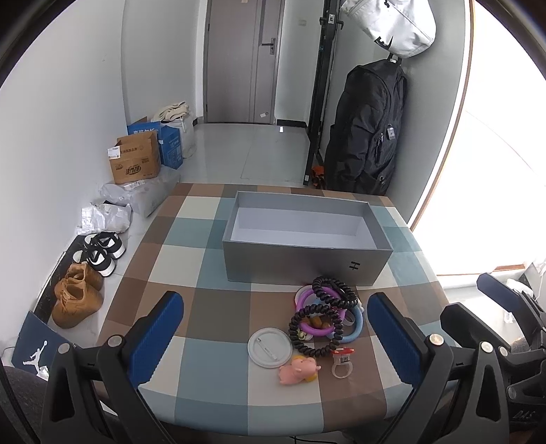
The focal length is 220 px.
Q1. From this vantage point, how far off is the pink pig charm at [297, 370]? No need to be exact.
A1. Depth: 15 cm.

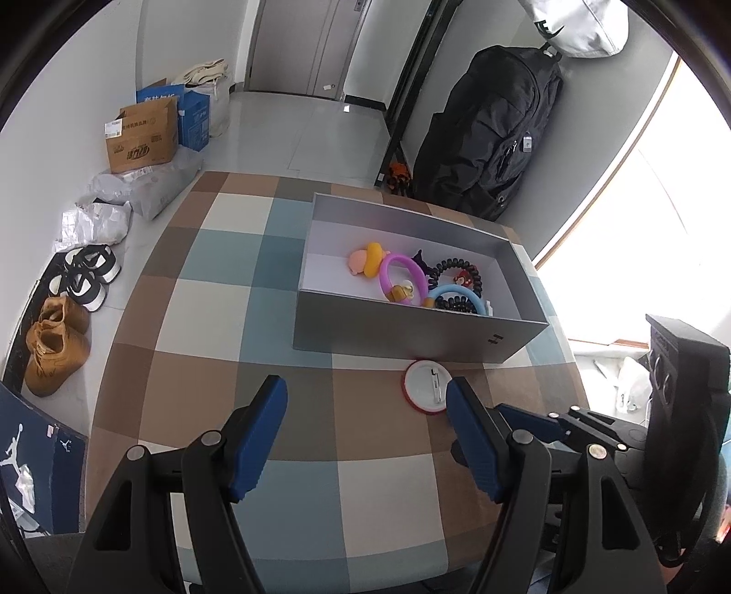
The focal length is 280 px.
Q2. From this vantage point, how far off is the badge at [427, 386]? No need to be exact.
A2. Depth: 19 cm.

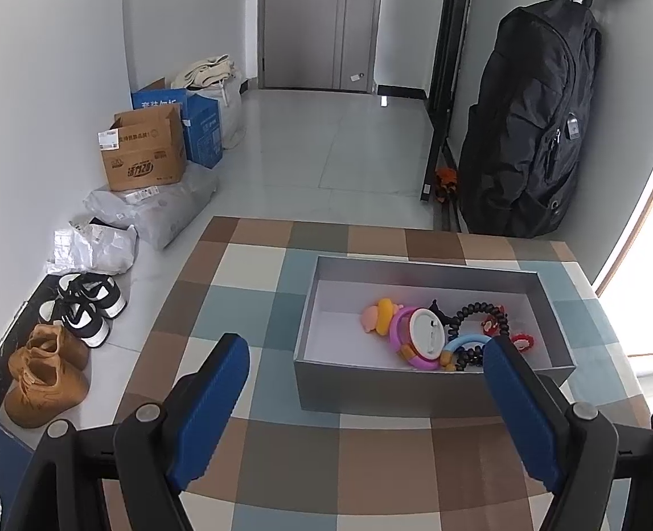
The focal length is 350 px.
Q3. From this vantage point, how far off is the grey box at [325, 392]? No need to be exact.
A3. Depth: 21 cm.

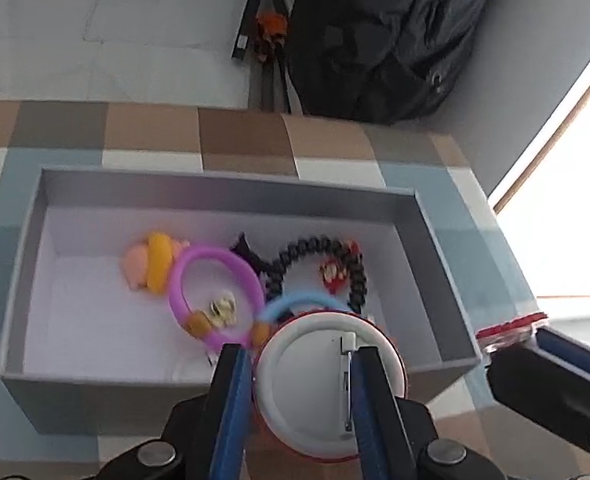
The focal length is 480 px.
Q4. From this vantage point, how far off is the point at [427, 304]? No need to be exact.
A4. Depth: 22 cm.

